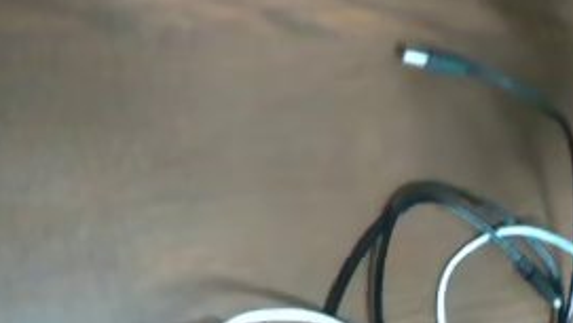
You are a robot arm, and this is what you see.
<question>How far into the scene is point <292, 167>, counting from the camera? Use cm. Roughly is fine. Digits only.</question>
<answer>32</answer>
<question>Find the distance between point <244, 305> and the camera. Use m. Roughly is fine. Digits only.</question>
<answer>0.30</answer>
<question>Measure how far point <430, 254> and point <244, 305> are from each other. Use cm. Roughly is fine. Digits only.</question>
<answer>10</answer>
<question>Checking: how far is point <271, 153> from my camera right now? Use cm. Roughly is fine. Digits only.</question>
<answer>32</answer>
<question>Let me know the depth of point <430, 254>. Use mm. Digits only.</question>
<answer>349</answer>
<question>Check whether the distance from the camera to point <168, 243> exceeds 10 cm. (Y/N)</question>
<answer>Y.</answer>
